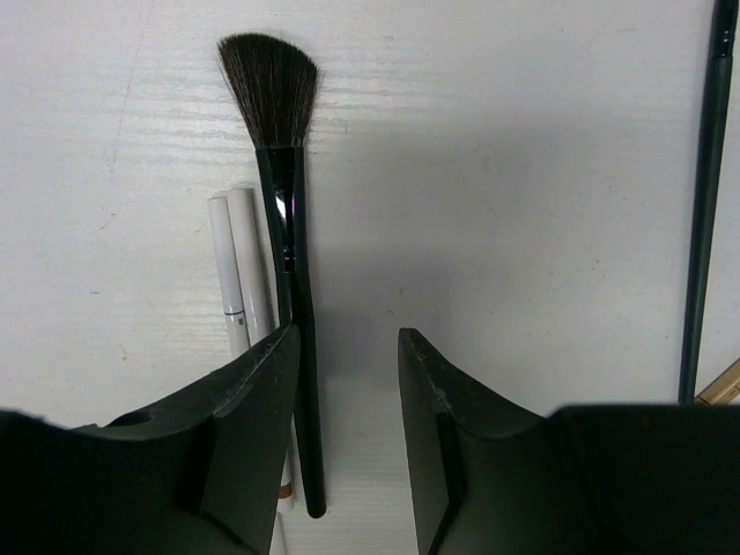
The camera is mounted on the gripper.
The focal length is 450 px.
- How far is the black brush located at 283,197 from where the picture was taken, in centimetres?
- 14.8 cm
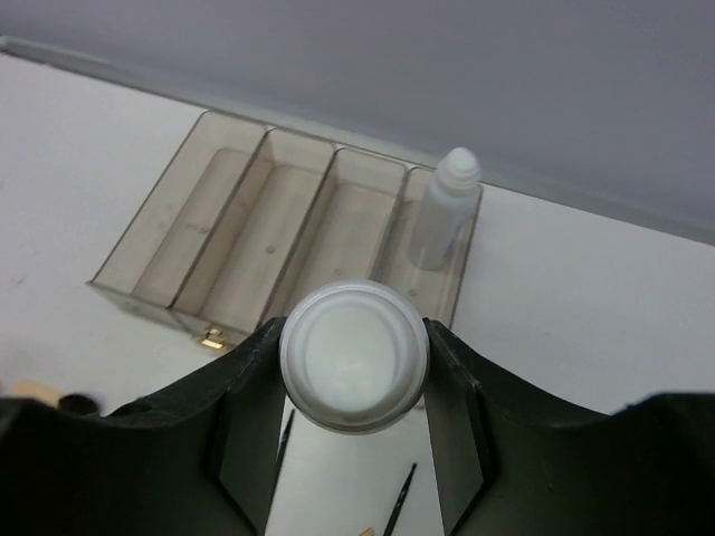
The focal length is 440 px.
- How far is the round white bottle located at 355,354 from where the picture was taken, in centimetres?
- 10.7 cm
